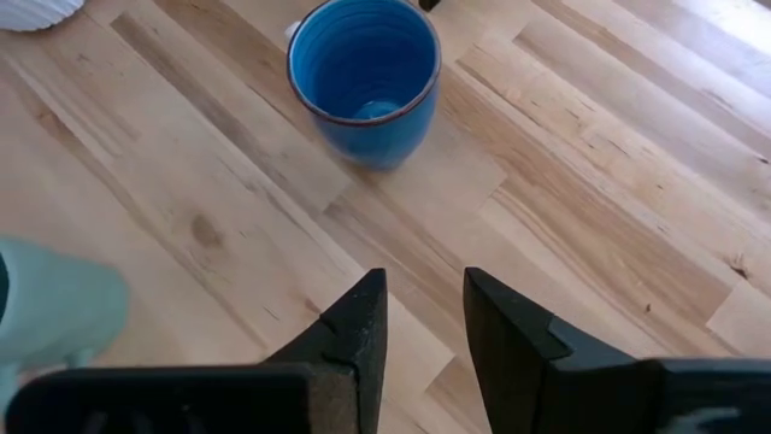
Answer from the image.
1. Pretend the robot grabs the green mug at (63,293) and brings it to the blue mug at (365,54). Does the gripper carry it left or right in the frame?
Right.
2. Will moving the gripper forward by 3.2 inches overshoot the green mug at (63,293) at the fingertips? Answer yes or no.
No.
3. Looking at this image, if the gripper moves 12 inches forward, will the fingertips stop short of the blue mug at (365,54)? Answer yes or no.
No.
4. Which way, up or down in the image, would the blue mug at (365,54) have to slide to end up at the green mug at (63,293)?
Down.
